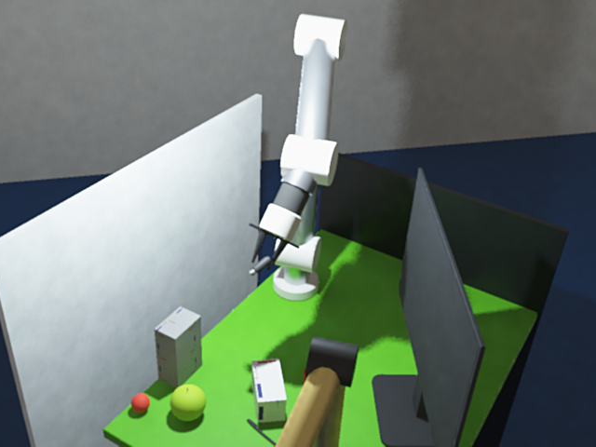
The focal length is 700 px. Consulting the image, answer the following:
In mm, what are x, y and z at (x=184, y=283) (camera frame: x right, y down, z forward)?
(-348, 185, 2158)

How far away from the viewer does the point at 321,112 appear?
5.227 feet

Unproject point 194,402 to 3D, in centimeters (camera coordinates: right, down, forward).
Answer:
(-23.2, 40.0, 156.6)

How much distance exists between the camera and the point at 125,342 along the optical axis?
1.99 meters

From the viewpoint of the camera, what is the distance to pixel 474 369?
1.17m

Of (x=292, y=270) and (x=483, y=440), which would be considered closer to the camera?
(x=292, y=270)

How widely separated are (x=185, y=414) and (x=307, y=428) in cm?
60.1

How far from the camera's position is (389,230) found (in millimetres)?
2130

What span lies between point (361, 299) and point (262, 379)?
47.6 cm

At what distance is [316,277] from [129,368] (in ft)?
2.00

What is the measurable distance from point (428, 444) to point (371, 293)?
0.54m

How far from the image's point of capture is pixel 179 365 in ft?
5.40

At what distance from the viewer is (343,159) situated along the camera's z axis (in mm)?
2101

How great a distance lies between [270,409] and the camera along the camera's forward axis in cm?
158.9

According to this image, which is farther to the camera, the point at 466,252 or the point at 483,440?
the point at 483,440

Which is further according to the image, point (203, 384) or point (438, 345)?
point (203, 384)

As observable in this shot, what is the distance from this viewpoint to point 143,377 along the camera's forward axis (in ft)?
7.01
